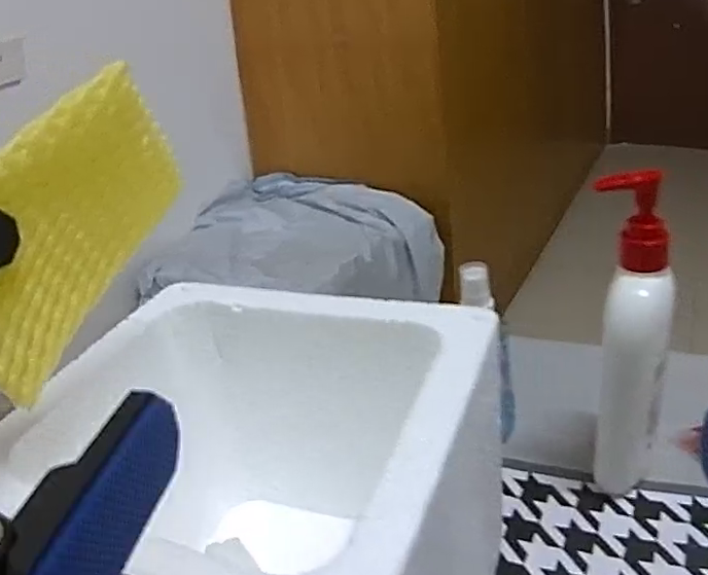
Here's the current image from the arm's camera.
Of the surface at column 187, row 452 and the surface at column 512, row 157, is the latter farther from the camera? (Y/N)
Y
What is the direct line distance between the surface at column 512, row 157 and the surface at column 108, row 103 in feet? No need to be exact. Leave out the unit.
6
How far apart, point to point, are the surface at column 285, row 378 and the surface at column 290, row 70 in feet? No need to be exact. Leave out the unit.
4
